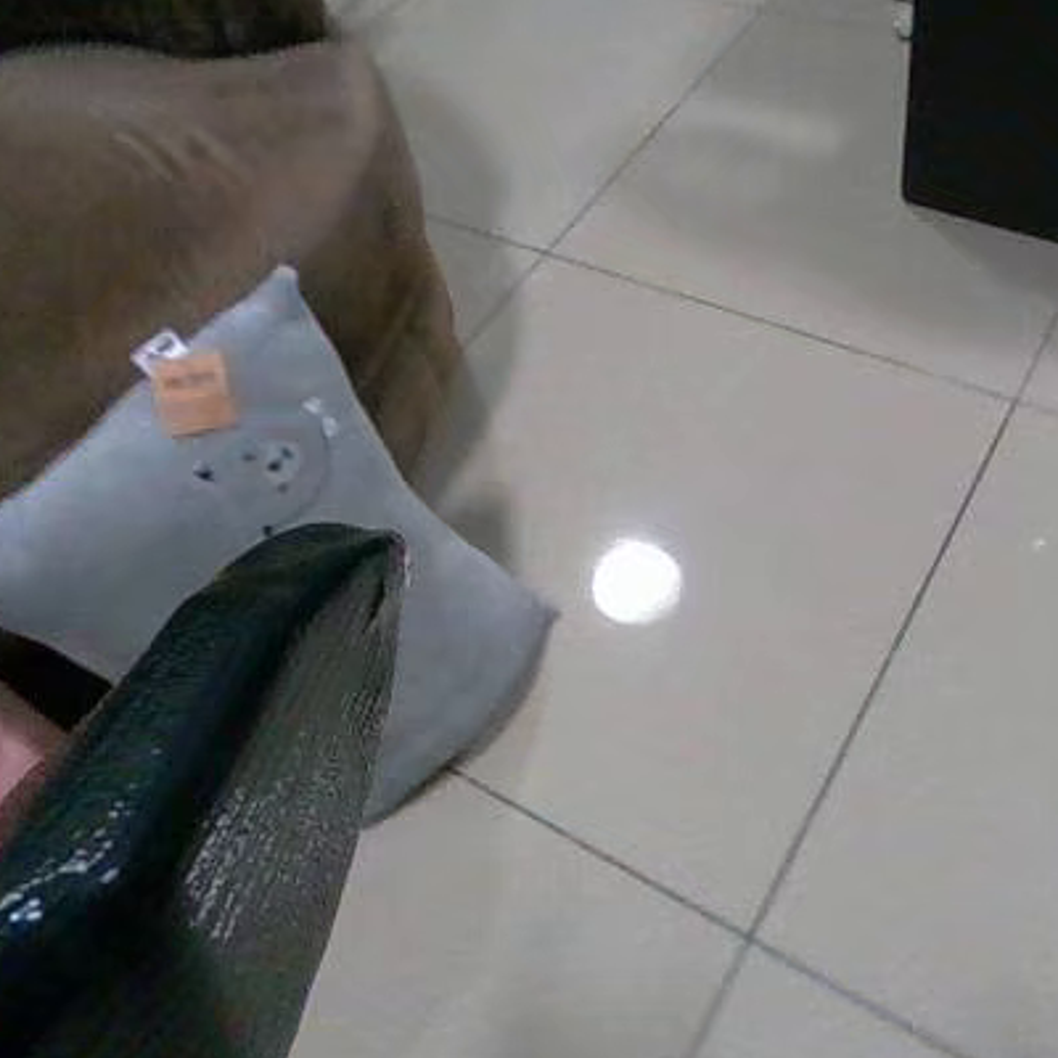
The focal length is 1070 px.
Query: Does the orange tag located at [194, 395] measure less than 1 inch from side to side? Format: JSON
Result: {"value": false}
